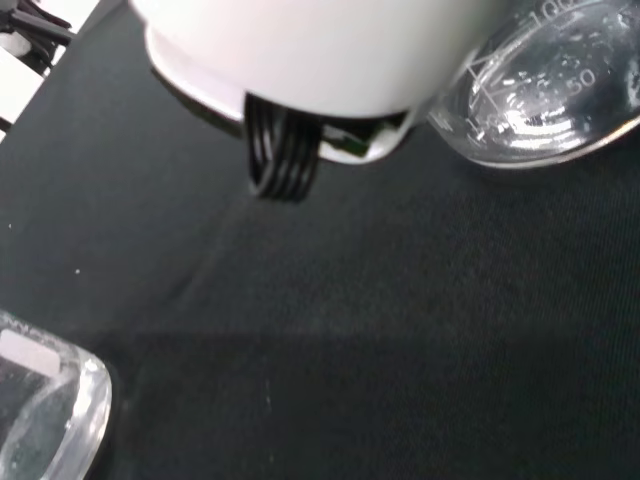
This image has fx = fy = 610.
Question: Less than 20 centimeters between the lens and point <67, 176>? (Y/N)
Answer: N

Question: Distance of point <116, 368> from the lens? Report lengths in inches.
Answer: Close to 8.6 inches.

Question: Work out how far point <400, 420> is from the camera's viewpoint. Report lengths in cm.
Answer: Depth: 13.0 centimeters.

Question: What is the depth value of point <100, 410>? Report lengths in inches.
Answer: Roughly 7.8 inches from the viewpoint.

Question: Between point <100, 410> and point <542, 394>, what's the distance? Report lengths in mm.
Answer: ~144 millimeters

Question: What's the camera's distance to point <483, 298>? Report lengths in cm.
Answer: That's 13.3 centimeters.

